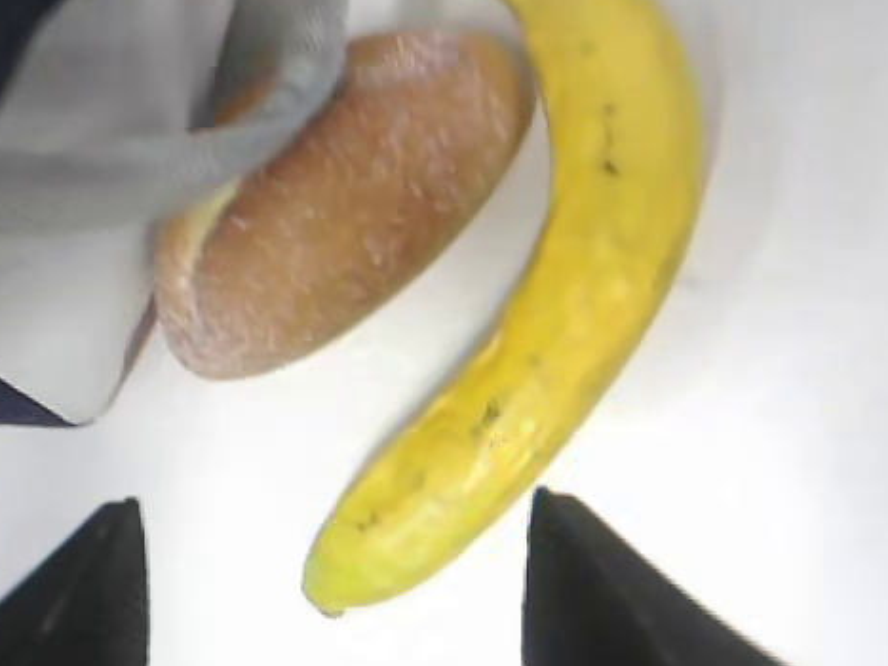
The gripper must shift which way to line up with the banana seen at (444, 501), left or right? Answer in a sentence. To center on the banana seen at (444, 501), the arm must translate right.
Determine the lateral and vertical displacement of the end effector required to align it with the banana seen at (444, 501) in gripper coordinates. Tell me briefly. Shift 0.03 m to the right and 0.06 m down.
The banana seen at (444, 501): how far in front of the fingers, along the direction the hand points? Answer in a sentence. The banana seen at (444, 501) lies ahead of the gripper tips, along the gripper axis, by 0.11 m.
